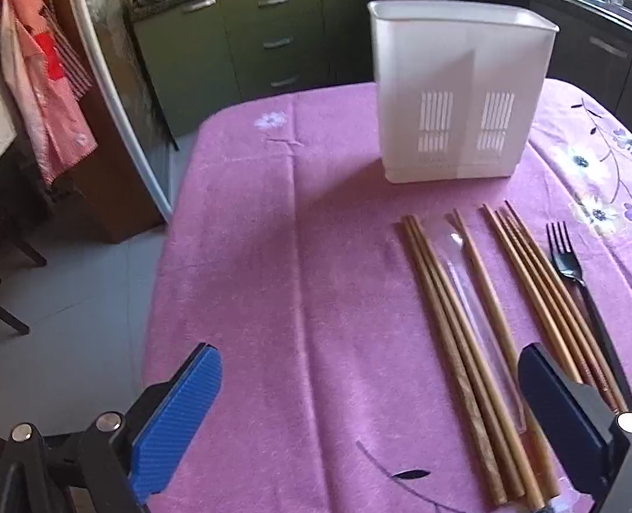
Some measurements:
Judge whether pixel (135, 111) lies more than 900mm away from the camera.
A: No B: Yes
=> B
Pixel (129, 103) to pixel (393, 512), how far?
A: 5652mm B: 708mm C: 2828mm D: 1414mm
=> D
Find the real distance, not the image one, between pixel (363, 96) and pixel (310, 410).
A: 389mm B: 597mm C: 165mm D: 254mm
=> A
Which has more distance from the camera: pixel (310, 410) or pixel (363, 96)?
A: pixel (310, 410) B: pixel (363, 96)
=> B
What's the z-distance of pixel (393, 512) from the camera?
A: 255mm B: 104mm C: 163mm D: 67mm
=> C
